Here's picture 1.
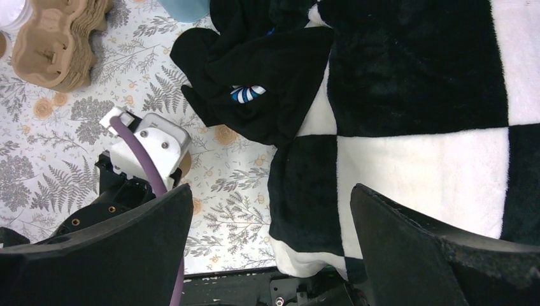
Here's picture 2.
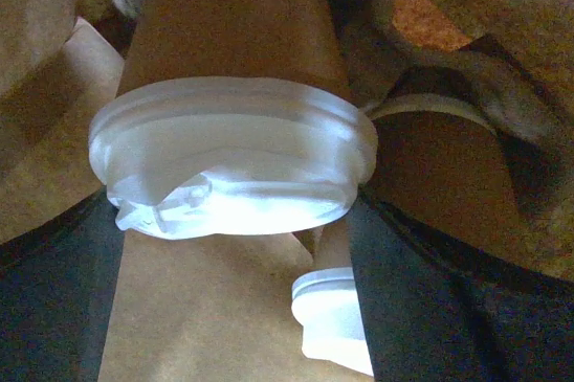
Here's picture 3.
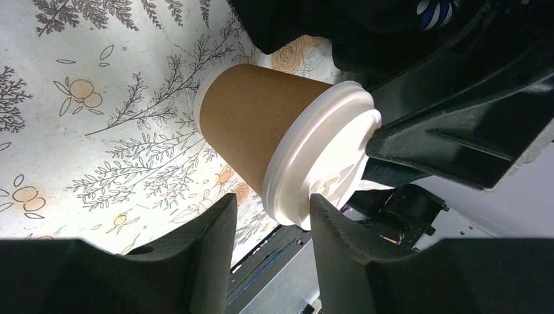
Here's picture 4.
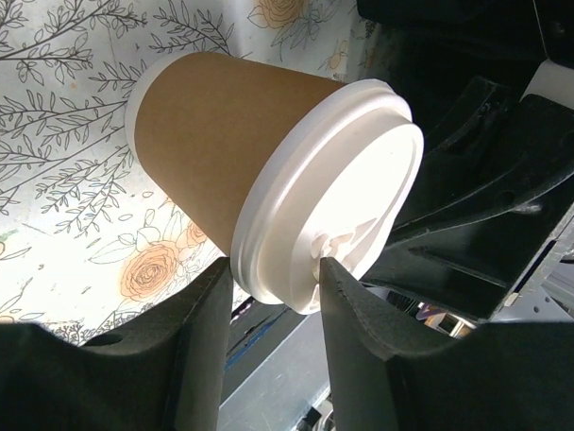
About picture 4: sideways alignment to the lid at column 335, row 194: Right: 1.8 cm.
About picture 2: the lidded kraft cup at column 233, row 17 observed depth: 13.3 cm.
